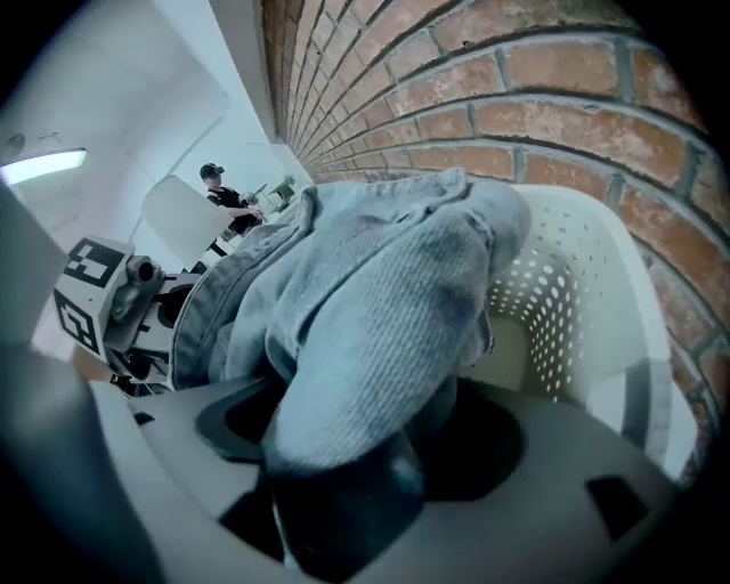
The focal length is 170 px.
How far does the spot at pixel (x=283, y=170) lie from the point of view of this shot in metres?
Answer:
1.84m.
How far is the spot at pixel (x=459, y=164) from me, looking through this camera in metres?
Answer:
0.23m.
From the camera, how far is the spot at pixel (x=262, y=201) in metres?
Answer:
1.81m.
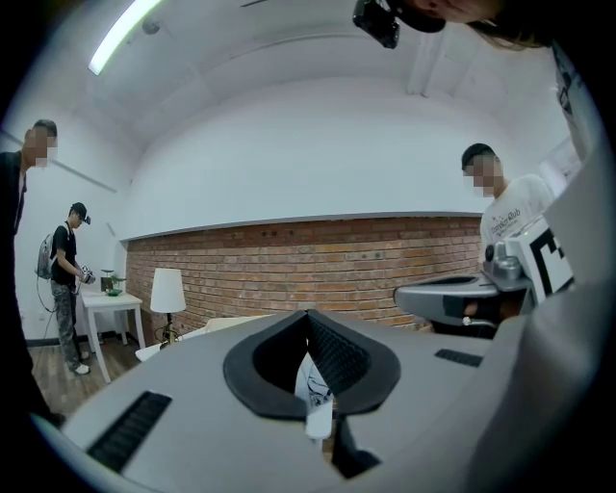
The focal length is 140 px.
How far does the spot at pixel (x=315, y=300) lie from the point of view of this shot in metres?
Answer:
0.84m.
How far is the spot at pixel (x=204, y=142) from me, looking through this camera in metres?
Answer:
1.07m.
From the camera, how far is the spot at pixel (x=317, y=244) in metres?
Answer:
0.90m.
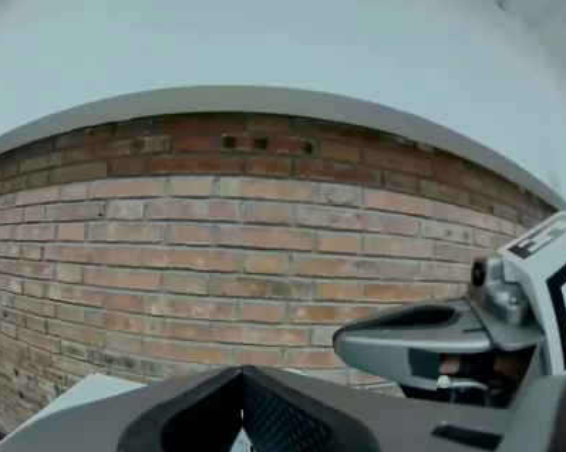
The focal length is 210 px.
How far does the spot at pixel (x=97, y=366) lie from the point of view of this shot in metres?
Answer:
0.37m.
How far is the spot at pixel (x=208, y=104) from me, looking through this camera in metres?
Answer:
0.44m.
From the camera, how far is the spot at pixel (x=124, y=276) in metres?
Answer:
0.43m.
